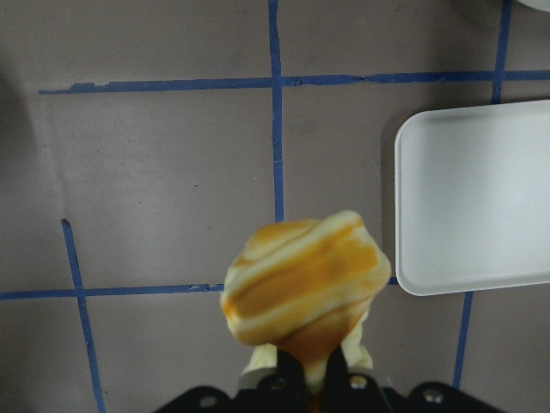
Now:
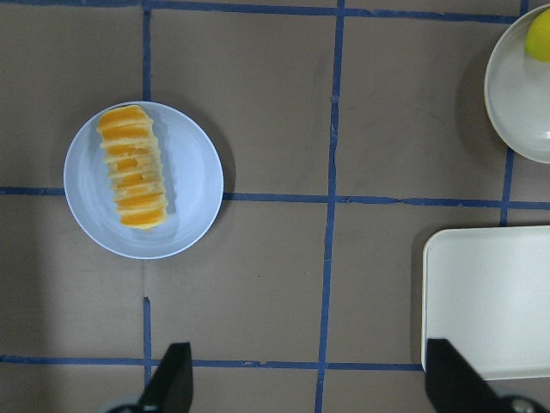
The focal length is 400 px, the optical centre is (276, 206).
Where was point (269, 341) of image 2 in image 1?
[217, 260]
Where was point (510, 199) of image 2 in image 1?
[506, 68]
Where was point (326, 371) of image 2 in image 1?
hidden
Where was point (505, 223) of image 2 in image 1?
[498, 99]
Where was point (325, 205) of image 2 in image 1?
[269, 90]
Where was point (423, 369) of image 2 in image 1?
[398, 283]
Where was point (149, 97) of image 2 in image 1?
out of view
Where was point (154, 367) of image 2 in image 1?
[88, 298]
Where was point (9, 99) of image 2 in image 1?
out of view
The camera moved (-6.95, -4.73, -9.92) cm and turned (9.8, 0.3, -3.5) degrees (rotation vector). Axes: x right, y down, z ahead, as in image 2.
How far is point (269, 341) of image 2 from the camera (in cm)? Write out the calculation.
Match in image 1: (217, 260)
Lens distortion: small
Corrected for the turn = (217, 260) rotated by (-9.8, -0.3, 3.5) degrees = (207, 328)
Disparity in x = 207 - 269 = -62 px
Pixels from centre = 207 - 276 = -69 px
Depth = (focal length * move right - pixels from centre * move ahead) / disparity = (400 * (-6.95) - (-69) * (-9.92)) / (-62) = (-2780 - 684.48) / (-62) = -3464.48 / (-62) = 55.9 cm
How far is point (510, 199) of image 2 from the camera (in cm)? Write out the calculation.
Match in image 1: (506, 68)
Lens distortion: small
Corrected for the turn = (506, 68) rotated by (-9.8, -0.3, 3.5) degrees = (500, 155)
Disparity in y = 155 - 199 = -44 px
Pixels from centre = 155 - 206 = -51 px
Depth = (focal length * move down - pixels from centre * move ahead) / disparity = (400 * (-4.73) - (-51) * (-9.92)) / (-44) = (-1892 - 505.92) / (-44) = -2397.92 / (-44) = 54.5 cm
